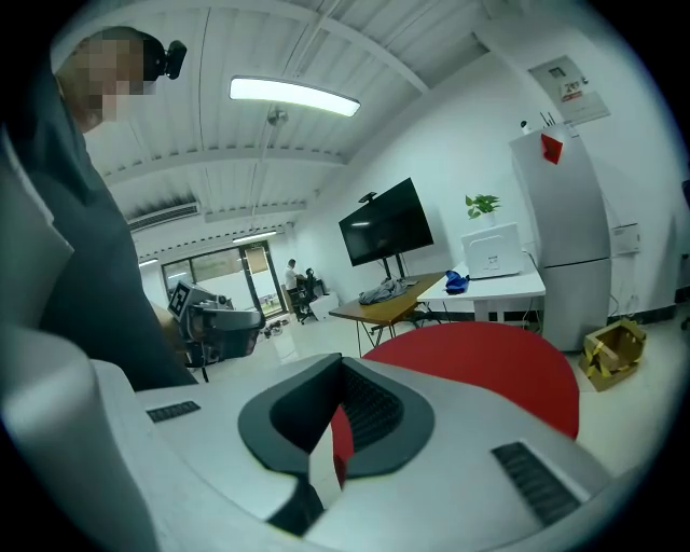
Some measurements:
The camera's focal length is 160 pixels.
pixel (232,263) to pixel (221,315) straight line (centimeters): 475.0
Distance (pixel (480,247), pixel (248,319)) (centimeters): 97.0
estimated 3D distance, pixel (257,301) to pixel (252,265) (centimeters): 97.9
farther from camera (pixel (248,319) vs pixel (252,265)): pixel (252,265)
